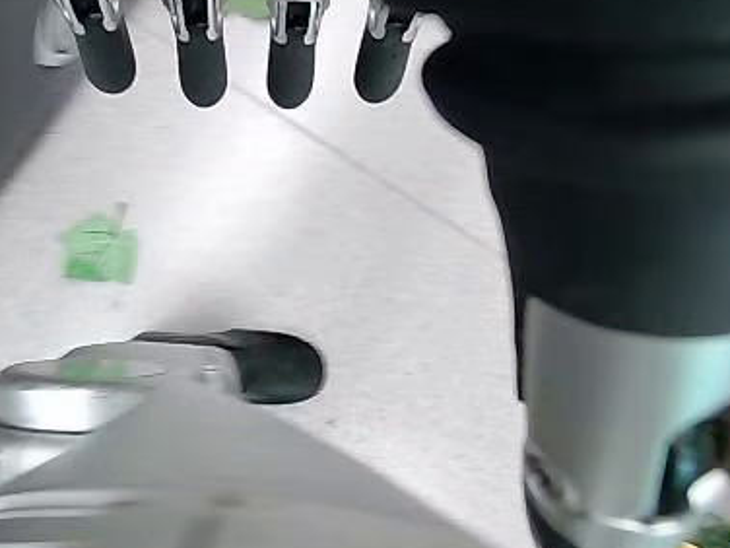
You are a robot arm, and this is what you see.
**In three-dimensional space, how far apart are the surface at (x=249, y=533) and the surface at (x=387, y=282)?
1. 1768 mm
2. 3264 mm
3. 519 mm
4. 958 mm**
3

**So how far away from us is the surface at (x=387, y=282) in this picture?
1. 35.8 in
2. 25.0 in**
2

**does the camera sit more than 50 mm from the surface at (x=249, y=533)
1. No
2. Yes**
2

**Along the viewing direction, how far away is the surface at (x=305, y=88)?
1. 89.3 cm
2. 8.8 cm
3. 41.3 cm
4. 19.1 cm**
4

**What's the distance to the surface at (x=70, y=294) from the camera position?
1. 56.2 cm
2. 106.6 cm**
1

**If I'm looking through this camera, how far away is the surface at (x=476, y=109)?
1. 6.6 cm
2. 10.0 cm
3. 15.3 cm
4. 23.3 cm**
1

